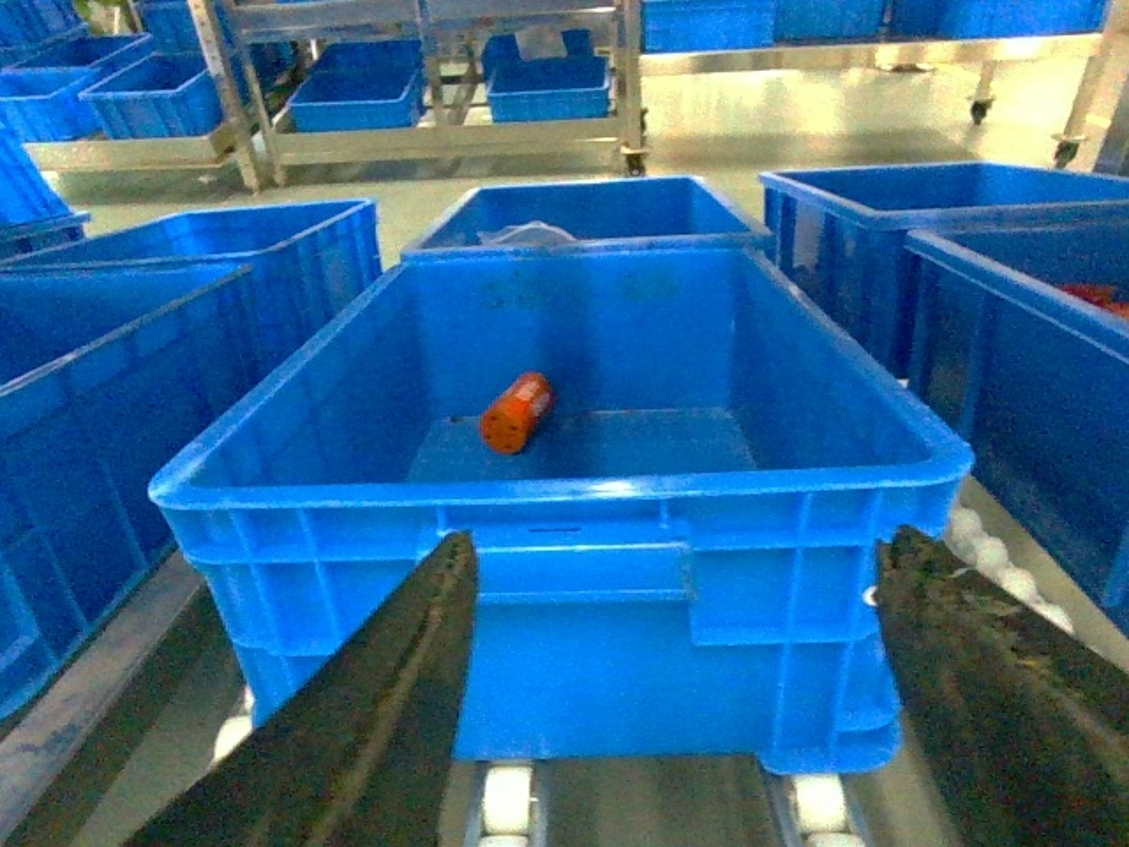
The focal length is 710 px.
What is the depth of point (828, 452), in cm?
39.5
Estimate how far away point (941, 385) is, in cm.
63.0
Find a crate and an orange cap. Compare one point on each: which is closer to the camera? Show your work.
Crate: pixel (583, 602), depth: about 28.1 cm
Orange cap: pixel (515, 412), depth: about 60.3 cm
Comparison: 28.1 < 60.3
Answer: crate
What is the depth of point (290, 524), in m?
0.266
